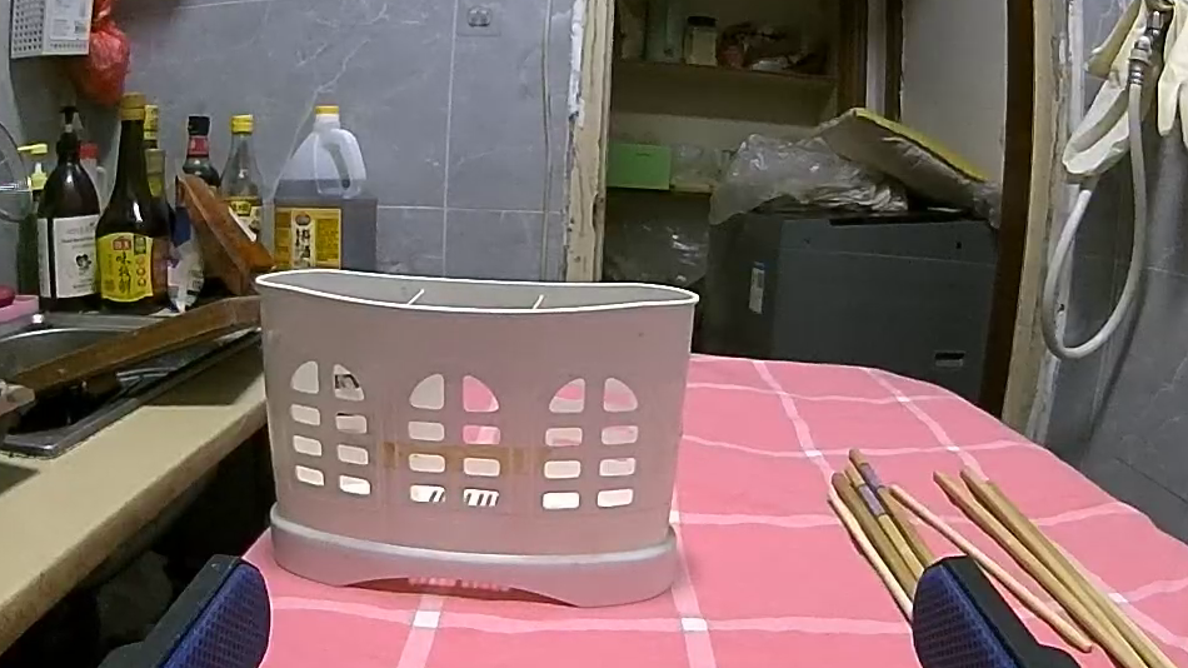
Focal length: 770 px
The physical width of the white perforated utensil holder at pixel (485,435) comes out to 17.6 centimeters.
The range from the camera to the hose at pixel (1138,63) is 79.0 centimeters.
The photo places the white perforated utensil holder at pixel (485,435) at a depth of 30.0 centimeters.
